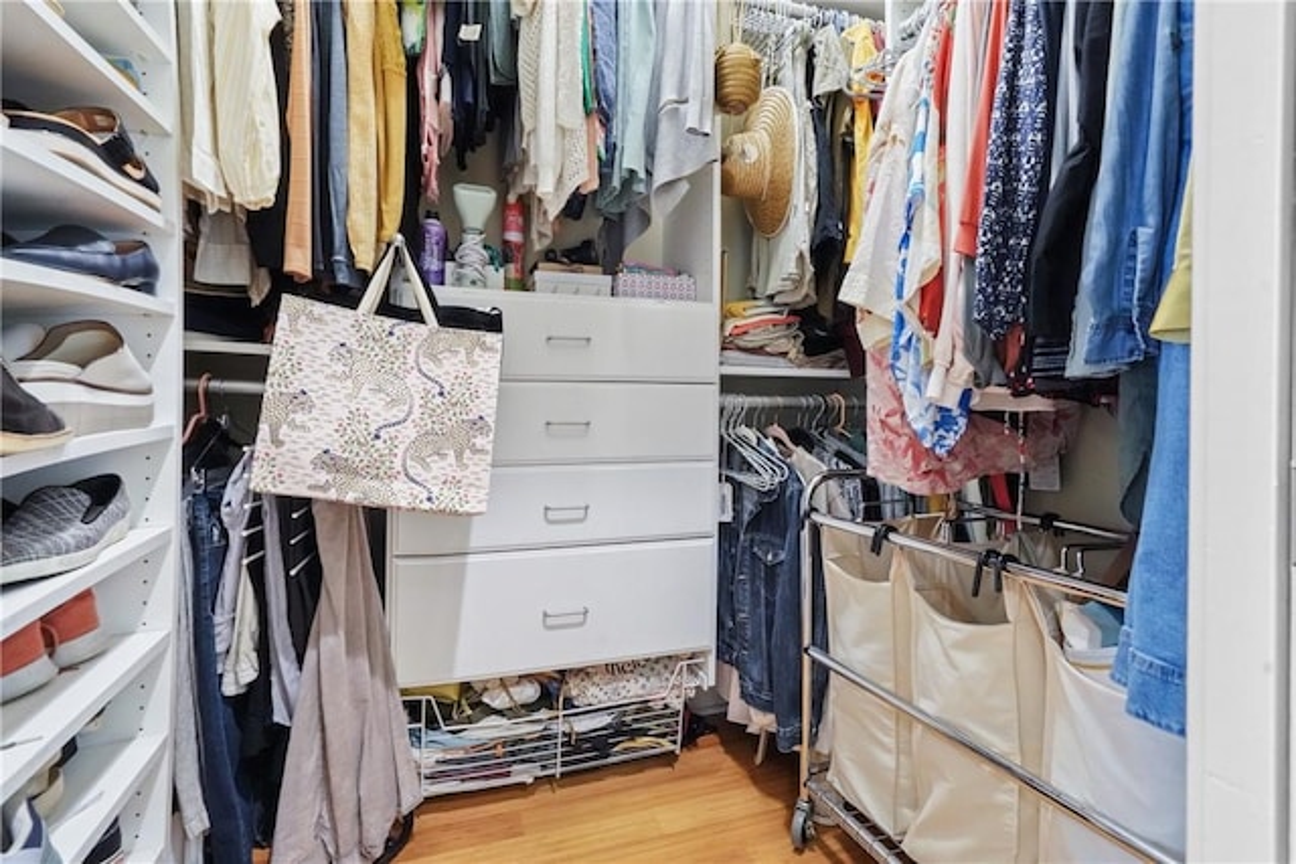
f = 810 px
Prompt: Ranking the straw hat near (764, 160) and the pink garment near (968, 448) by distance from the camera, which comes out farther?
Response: the straw hat

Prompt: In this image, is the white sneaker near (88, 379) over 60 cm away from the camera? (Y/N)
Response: Y

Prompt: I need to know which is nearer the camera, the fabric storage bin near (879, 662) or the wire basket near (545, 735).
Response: the fabric storage bin

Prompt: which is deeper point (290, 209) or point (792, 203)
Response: point (792, 203)

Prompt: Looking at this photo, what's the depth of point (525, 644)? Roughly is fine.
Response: 171 cm

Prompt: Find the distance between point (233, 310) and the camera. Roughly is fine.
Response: 163 cm

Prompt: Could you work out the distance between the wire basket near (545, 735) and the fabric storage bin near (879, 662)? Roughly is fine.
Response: 79 cm

